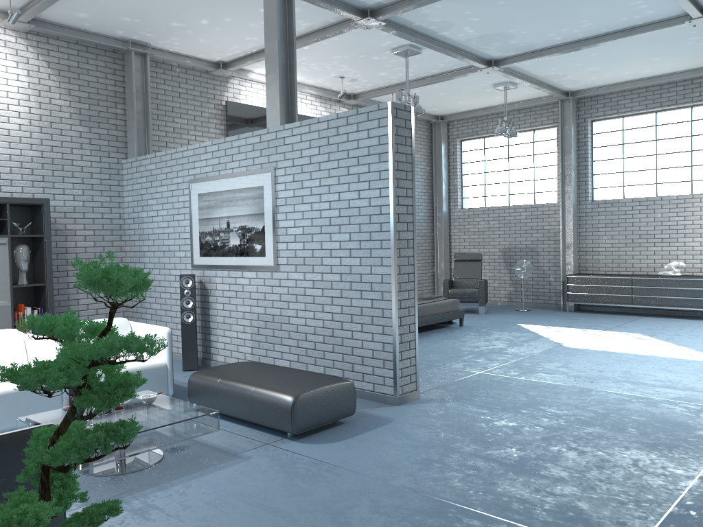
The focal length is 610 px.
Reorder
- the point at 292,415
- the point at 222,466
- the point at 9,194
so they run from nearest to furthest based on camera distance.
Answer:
1. the point at 222,466
2. the point at 292,415
3. the point at 9,194

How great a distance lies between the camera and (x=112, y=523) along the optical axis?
3.02 metres

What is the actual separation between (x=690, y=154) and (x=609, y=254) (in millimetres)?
2099

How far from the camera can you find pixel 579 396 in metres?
5.18

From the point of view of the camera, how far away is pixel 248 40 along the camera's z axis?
790cm

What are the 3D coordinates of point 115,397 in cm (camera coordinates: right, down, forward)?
(-70, 40, 182)

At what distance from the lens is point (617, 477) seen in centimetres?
344

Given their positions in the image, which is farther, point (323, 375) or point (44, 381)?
point (323, 375)

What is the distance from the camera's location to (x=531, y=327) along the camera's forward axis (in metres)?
9.23

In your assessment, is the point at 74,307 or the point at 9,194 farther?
the point at 74,307

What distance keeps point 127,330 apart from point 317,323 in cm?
176

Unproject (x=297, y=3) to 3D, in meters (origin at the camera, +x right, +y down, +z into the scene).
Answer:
(-0.59, -2.86, 6.71)

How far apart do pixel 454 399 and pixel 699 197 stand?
281 inches

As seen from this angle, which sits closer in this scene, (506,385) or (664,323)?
(506,385)

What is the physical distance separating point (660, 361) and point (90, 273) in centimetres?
639

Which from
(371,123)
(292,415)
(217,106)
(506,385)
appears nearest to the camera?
(292,415)

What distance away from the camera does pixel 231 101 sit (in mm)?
9075

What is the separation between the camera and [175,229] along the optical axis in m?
7.19

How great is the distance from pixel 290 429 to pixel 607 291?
8.00 meters

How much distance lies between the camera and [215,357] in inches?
266

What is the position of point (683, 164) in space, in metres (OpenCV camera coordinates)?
(5.60, -1.67, 10.27)

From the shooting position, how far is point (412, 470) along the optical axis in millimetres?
3618

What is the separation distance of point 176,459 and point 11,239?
423cm
